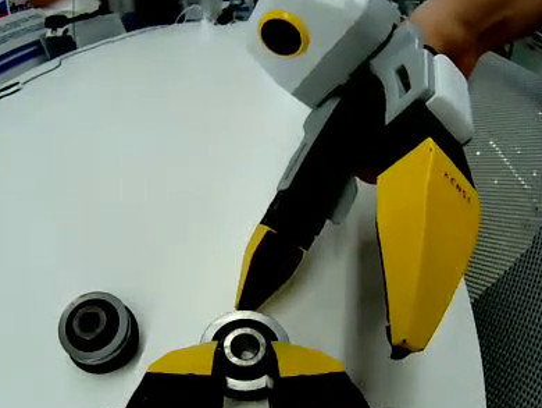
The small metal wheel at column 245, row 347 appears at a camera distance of 0.123 metres.
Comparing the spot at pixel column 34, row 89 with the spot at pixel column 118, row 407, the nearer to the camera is the spot at pixel column 118, row 407.
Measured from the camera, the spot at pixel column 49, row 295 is 0.141 metres away.
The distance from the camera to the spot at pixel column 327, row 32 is 0.122 metres.
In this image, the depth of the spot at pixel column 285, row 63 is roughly 0.146 metres.
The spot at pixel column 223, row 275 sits 0.171 metres from the camera.
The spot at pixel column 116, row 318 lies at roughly 0.122 metres from the camera.
